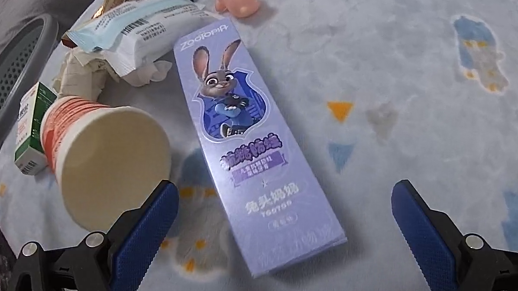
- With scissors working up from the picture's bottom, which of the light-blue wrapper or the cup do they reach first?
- The cup
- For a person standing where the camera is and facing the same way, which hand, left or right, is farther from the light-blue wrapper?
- Right
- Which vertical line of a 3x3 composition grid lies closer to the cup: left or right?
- Left
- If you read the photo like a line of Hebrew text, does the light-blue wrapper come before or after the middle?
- After
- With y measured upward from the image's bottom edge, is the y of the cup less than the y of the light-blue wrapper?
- Yes
